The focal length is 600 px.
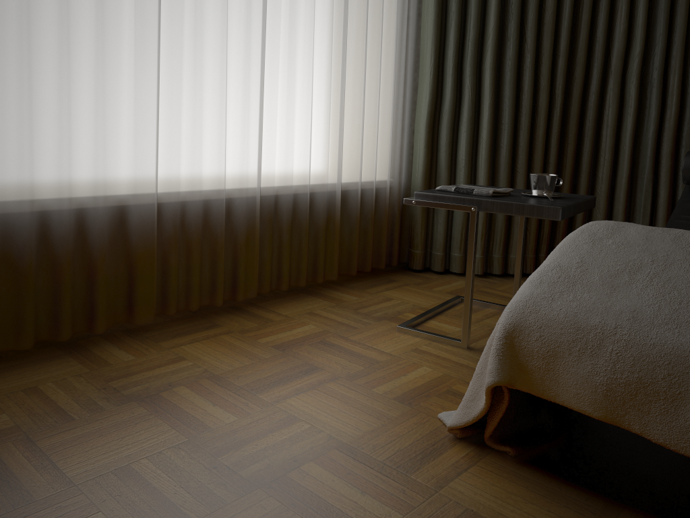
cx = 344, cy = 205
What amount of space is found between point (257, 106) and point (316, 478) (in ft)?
4.78

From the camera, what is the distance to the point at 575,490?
4.11 ft

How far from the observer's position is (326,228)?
8.78 ft

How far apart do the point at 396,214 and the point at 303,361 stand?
4.30 feet

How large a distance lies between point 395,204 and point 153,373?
161 cm

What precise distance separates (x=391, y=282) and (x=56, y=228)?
1.58m

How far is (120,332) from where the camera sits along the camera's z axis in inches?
81.0

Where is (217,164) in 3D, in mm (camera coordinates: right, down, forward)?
(-471, -152, 2207)

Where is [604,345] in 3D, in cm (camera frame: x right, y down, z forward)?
(52, 28, 119)

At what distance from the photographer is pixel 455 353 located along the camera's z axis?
1996 millimetres

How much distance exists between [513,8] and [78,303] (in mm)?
2342

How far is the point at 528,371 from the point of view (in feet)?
4.20

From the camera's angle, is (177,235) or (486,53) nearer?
(177,235)

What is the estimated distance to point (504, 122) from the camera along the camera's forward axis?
9.81 ft

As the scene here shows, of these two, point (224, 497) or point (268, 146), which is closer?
point (224, 497)

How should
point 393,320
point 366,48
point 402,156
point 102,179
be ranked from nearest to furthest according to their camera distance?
point 102,179, point 393,320, point 366,48, point 402,156

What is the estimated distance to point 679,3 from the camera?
298 cm

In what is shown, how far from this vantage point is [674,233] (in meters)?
1.47

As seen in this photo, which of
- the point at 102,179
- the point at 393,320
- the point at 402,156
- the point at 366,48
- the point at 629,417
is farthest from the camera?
the point at 402,156

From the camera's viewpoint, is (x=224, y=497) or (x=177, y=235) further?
(x=177, y=235)

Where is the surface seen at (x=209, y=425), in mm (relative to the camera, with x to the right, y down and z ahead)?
(-330, 537, 1455)

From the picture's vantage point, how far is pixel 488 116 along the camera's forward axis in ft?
9.71

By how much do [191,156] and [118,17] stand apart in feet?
1.68
